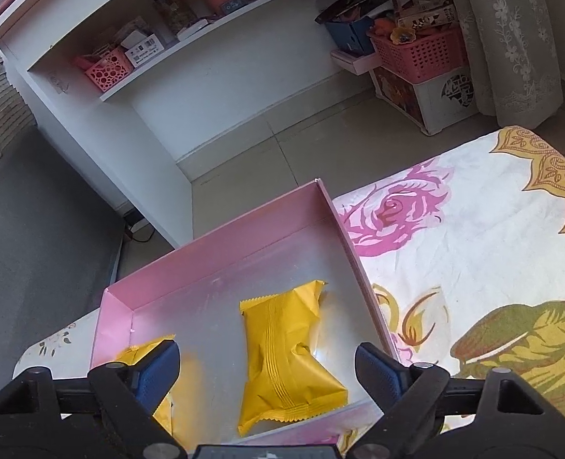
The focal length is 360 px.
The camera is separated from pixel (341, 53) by 38.8 inches.
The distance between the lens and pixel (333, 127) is 42.4 inches.
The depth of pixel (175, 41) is 32.0 inches.
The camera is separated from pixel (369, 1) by 30.4 inches.
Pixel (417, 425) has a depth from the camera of 2.4 inches.
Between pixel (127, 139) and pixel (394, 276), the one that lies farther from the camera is pixel (127, 139).
